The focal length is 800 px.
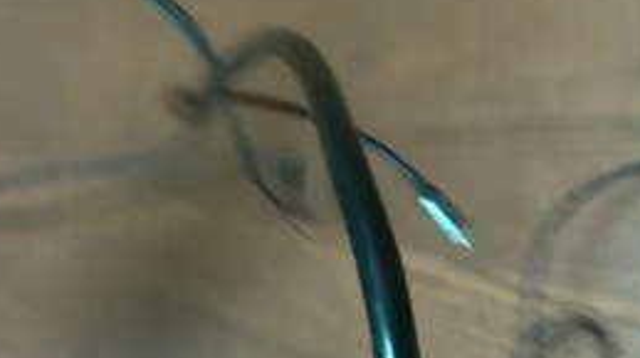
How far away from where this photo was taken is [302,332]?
0.508 meters

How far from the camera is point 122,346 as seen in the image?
61.7 centimetres

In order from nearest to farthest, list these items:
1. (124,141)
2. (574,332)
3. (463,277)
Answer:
(574,332), (463,277), (124,141)

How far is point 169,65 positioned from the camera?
64.4cm

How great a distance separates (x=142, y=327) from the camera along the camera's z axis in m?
0.607

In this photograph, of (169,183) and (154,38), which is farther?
(154,38)

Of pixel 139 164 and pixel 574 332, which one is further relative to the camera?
pixel 139 164

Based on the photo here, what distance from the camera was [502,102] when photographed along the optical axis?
1.449ft

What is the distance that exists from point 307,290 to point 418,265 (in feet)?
0.274

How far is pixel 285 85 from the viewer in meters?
0.556

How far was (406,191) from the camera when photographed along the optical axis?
47.5 cm

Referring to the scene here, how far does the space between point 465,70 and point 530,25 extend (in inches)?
1.81

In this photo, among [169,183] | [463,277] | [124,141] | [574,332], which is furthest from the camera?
[124,141]

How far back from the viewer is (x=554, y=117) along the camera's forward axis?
0.419 meters

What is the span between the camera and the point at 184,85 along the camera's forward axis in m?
0.626

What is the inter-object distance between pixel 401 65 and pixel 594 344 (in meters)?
0.206

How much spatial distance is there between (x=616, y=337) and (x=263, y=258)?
24.4 cm

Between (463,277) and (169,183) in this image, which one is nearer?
(463,277)

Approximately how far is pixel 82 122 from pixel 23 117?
0.309 feet

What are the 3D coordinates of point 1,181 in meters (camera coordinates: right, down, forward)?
(-0.285, 0.001, 0.771)

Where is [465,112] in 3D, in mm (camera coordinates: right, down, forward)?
(85, -39, 456)

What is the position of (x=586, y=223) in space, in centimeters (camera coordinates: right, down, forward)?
(13.7, 2.3, 39.8)

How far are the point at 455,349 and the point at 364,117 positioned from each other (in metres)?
0.156
